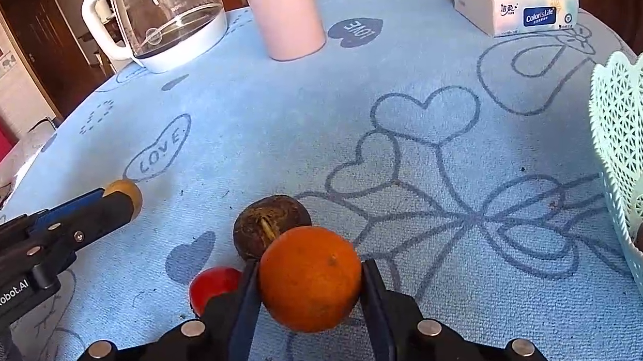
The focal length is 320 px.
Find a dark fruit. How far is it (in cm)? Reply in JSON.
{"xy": [273, 215], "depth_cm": 15.2}
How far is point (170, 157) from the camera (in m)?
0.249
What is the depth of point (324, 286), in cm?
10.1
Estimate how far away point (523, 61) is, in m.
0.210
